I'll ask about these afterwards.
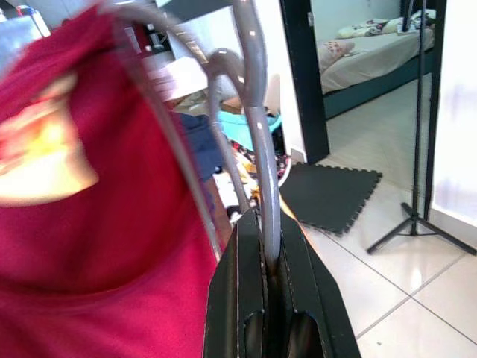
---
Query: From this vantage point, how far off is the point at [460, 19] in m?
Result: 0.81 m
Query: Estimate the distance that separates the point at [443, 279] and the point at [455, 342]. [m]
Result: 0.18 m
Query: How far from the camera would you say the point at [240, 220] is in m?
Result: 0.09 m
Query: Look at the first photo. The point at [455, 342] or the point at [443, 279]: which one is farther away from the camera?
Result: the point at [443, 279]
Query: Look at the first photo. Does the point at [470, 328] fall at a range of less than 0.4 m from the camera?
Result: nope
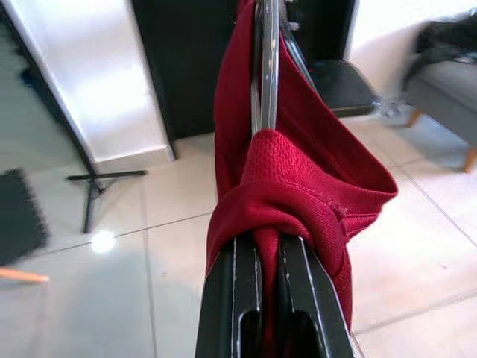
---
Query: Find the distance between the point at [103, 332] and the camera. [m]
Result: 0.84 m
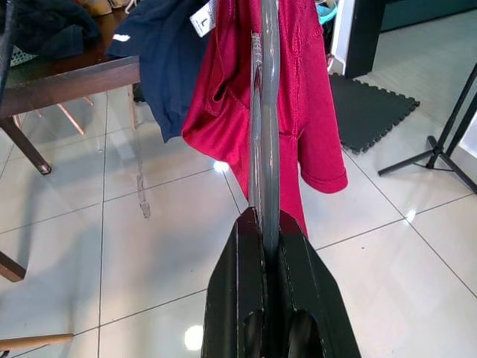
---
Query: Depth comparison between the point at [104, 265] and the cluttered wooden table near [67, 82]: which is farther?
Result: the point at [104, 265]
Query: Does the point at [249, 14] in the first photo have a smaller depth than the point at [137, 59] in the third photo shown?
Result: yep
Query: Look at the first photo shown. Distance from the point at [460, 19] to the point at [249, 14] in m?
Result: 1.04 m
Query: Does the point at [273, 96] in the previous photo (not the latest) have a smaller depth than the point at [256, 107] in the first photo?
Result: nope
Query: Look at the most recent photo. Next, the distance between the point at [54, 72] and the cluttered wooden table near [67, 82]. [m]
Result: 0.03 m
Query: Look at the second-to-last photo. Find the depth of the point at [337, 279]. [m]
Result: 0.08 m
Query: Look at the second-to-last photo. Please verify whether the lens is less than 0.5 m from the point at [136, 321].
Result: nope
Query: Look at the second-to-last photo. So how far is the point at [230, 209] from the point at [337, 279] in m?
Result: 0.04 m
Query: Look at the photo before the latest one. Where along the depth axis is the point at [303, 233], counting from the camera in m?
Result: 0.08 m
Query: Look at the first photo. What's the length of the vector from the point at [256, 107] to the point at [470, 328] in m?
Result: 1.03 m
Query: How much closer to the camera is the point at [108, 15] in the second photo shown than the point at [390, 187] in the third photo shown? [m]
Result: 0.14 m
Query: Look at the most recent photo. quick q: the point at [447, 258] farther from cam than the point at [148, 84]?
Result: yep
